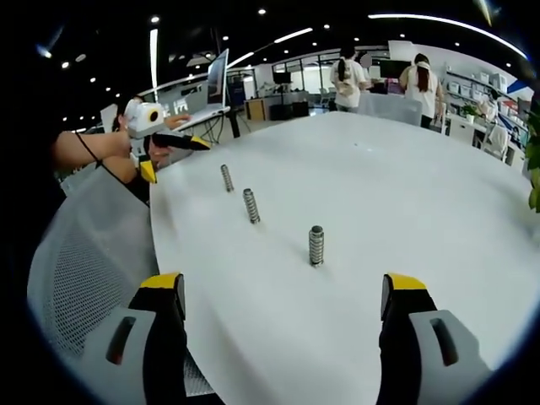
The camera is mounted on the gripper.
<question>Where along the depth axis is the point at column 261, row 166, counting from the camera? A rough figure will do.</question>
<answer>It's about 18 in away.</answer>
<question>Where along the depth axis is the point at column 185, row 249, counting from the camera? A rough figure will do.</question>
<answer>It's about 10 in away.</answer>
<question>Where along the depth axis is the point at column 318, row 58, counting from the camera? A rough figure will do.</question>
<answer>It's about 177 in away.</answer>
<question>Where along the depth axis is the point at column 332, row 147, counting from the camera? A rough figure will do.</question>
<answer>It's about 21 in away.</answer>
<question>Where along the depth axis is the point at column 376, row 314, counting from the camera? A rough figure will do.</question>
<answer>It's about 5 in away.</answer>
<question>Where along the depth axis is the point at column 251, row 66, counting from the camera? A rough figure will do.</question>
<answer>It's about 192 in away.</answer>
